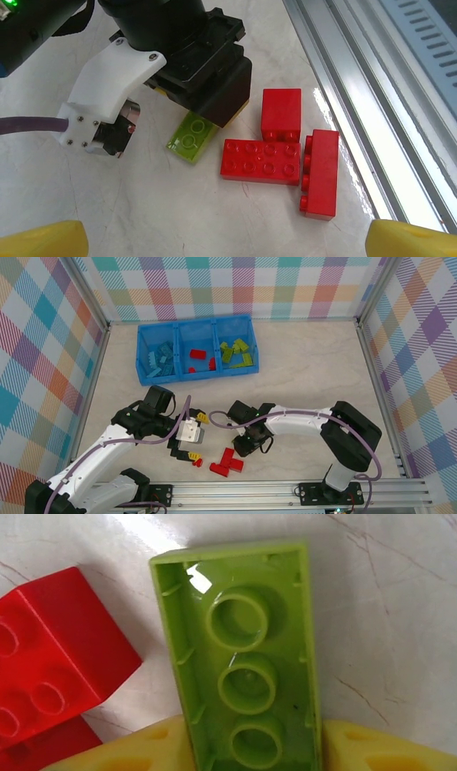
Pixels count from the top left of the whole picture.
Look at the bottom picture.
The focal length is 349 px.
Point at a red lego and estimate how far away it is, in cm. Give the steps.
Pixel: (37, 674)
Endpoints: (4, 596), (63, 721)
Size in the image = √((63 − 4)² + (721 − 596)²) = 138 px
Actual size ≈ 3.2 cm
Depth = focal length × actual size / size in the image = 349 × 3.2 / 138 = 8.1 cm
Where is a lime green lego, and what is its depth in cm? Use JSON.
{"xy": [240, 665], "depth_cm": 7.8}
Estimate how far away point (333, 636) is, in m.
0.08
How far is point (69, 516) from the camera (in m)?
0.09
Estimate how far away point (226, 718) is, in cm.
8.9
